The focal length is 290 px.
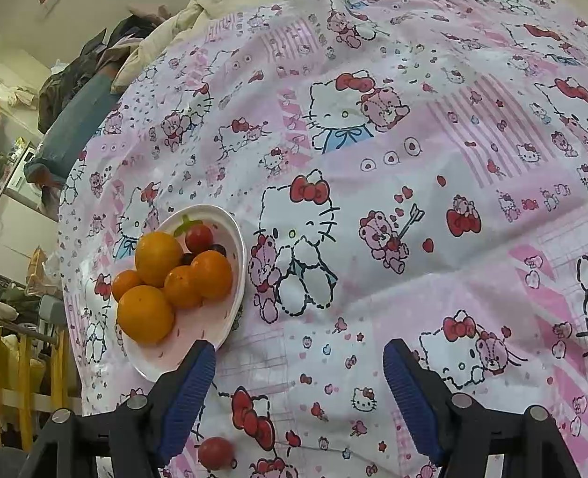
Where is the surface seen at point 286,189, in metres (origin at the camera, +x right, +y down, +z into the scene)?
(-0.008, -0.049, 0.282)

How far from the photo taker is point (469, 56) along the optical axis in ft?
0.719

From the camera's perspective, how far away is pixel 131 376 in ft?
0.912

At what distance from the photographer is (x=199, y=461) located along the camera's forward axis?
0.653 ft

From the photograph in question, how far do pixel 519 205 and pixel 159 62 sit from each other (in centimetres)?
78.6

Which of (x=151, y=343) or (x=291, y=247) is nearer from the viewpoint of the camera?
(x=291, y=247)

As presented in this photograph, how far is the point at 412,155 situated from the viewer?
9.00 inches

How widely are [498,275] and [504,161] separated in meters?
0.095

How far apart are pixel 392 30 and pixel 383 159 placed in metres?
0.249

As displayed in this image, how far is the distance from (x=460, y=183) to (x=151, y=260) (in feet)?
0.993

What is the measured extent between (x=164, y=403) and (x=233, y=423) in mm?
173

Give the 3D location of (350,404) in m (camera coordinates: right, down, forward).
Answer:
(0.038, 0.111, 0.169)

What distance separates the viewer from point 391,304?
0.655 ft

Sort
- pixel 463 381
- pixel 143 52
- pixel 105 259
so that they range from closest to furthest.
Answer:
1. pixel 463 381
2. pixel 105 259
3. pixel 143 52

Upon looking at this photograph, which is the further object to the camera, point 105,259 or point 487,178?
point 105,259

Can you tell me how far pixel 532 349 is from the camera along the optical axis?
12.7 centimetres

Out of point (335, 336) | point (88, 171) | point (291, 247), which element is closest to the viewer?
point (335, 336)

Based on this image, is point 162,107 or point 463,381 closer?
point 463,381

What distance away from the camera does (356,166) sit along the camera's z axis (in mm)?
252

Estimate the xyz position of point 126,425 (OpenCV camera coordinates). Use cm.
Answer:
(-4.7, 4.9, 5.7)

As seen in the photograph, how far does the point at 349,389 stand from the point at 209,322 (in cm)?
15.3

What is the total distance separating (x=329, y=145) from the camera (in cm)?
28.0

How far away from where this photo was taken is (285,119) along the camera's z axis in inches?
13.51
